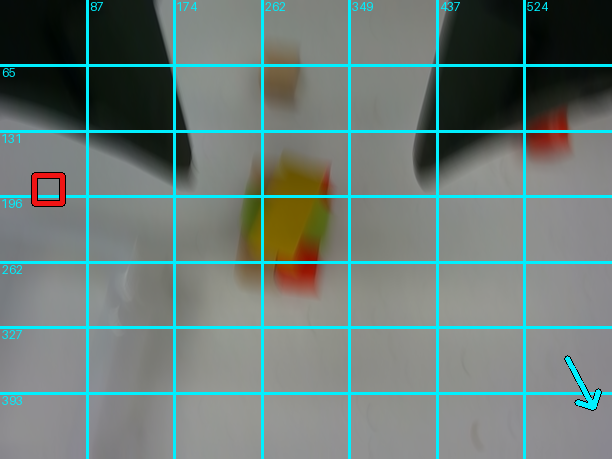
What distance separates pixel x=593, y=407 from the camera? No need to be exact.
It's roughly 0.25m from the lens.
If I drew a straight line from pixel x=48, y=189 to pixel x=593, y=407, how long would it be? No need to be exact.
Roughly 0.40m in a straight line.
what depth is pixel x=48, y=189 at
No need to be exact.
It's about 0.26m away.
